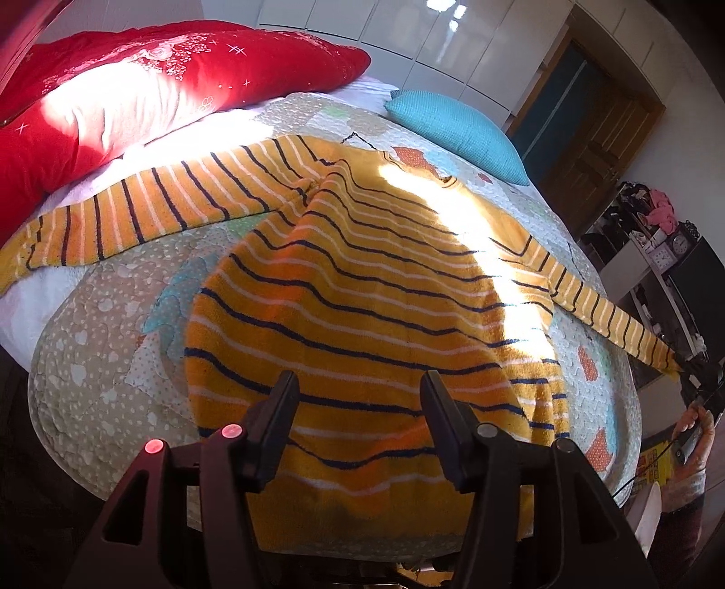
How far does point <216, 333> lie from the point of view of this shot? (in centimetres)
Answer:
15.1 centimetres
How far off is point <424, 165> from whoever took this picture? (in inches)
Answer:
19.6 inches
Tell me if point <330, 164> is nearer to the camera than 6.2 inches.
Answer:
no
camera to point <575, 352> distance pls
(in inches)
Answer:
12.5 inches
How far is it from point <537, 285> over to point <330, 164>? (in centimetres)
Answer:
32.8 centimetres
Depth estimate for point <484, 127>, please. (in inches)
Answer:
22.3 inches
